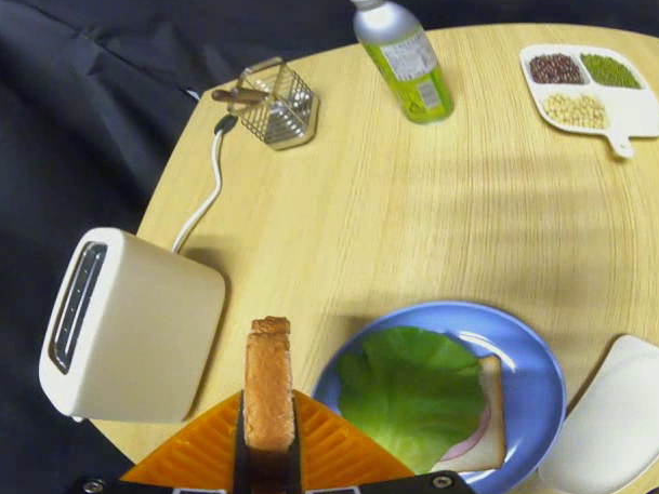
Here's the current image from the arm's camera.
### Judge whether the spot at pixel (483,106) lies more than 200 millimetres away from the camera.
yes

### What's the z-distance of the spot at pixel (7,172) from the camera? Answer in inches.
Maybe 21.9 inches.

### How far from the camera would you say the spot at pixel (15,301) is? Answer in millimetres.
About 559 millimetres from the camera.

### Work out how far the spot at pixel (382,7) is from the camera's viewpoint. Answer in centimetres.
I'd estimate 23.5 centimetres.

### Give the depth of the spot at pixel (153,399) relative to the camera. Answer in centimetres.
29.9 centimetres from the camera.

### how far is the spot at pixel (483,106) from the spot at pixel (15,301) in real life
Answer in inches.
Somewhere around 37.6 inches.

